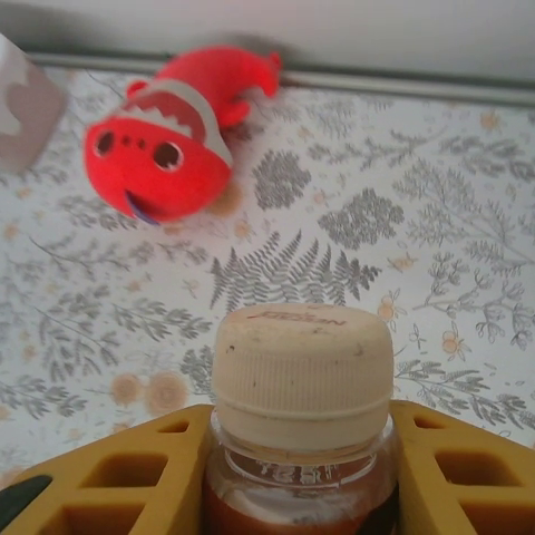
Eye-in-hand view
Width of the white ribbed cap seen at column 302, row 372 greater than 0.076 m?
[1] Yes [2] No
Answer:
2
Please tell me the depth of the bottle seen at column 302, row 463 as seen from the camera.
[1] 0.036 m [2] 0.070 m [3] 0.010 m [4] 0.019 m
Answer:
2
